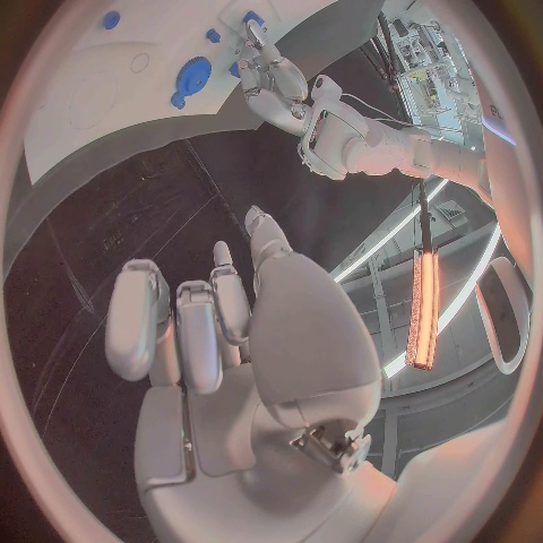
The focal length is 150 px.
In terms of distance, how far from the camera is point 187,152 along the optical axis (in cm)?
73.4

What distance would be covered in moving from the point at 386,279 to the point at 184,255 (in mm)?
3347

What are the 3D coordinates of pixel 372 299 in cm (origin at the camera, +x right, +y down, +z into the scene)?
(194.2, 41.5, 239.6)

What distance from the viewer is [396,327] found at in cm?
213.5

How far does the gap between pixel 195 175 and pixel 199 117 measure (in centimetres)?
60.3

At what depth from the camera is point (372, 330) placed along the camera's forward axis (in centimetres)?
231.3

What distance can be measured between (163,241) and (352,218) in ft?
4.464

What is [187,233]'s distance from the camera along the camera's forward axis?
2.458ft

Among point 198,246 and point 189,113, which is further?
point 198,246

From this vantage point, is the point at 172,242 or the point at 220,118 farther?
the point at 172,242

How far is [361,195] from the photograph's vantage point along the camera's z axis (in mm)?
1054

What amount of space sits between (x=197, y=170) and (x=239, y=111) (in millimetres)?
535

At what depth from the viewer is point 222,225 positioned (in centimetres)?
89.8

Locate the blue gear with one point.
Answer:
[194, 77]

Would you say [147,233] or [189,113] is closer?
[189,113]

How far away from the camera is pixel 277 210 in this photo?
42.22 inches

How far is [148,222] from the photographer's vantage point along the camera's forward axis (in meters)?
0.606

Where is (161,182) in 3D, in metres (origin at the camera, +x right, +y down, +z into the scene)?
(-0.550, -0.369, 0.637)
